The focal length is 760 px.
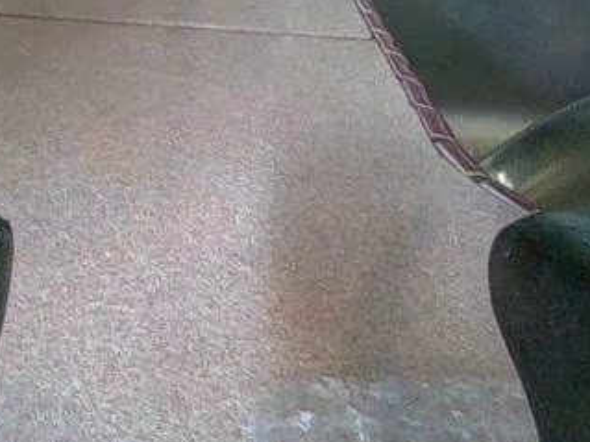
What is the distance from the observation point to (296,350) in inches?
6.63

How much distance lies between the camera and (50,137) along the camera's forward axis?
21.3 cm

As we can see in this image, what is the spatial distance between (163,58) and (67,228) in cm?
9.8

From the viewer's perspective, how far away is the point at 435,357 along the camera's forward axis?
174mm

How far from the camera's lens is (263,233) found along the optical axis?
7.74 inches

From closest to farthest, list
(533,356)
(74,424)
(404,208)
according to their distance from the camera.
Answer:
(533,356) < (74,424) < (404,208)

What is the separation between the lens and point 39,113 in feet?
0.73

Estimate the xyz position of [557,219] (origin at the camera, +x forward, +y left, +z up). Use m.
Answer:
(0.099, -0.033, 0.000)

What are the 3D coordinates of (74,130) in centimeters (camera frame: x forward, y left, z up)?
(21.8, 6.7, 2.7)

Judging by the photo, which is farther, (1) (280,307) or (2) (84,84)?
(2) (84,84)

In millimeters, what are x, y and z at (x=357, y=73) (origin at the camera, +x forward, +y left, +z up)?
(277, -22, 54)

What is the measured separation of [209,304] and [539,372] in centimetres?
9.4

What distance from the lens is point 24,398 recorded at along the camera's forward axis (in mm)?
145

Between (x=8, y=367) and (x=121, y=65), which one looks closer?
(x=8, y=367)

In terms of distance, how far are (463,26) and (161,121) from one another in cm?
30.9

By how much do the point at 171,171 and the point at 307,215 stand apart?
41mm

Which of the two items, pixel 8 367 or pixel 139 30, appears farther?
pixel 139 30

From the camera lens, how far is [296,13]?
0.31 metres

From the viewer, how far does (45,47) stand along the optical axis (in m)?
0.25

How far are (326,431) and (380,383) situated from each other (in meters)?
0.02

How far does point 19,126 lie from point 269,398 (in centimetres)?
11.7

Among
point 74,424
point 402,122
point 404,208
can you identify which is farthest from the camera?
point 402,122

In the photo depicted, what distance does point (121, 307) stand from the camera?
0.550 feet
